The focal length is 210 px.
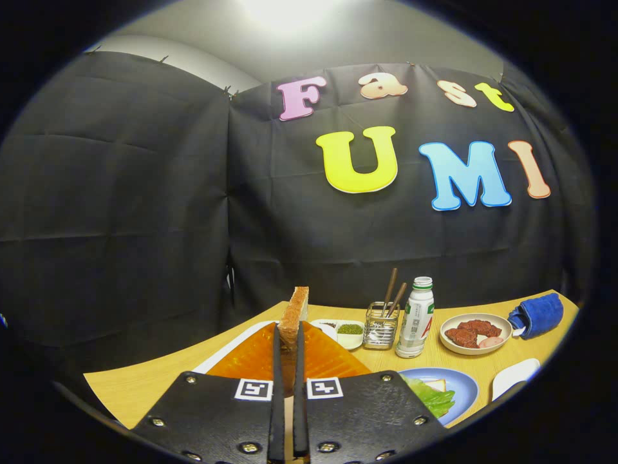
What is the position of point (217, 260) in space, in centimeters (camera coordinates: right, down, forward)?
(-40.5, 14.1, 86.6)

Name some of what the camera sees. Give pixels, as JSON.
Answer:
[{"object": "bread slice", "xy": [295, 312]}, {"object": "greens", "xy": [431, 396]}]

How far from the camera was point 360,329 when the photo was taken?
1.616ft

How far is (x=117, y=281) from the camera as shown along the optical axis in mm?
462

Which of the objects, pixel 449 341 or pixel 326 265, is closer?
pixel 449 341

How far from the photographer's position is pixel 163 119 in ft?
2.071

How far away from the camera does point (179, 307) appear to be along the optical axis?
663mm

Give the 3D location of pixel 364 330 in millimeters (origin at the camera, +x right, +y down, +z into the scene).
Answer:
(135, 256, 427)

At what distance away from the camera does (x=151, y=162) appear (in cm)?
60.9

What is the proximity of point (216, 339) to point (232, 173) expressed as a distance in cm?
83.7

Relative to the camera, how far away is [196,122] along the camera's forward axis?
0.795 m

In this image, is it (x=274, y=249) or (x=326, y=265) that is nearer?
(x=326, y=265)

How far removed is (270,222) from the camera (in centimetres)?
87.0

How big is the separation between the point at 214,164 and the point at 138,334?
0.917m

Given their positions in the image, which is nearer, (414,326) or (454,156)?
(414,326)

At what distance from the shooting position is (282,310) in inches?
26.04

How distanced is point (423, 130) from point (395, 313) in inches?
30.61

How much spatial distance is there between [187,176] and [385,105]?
94.0cm
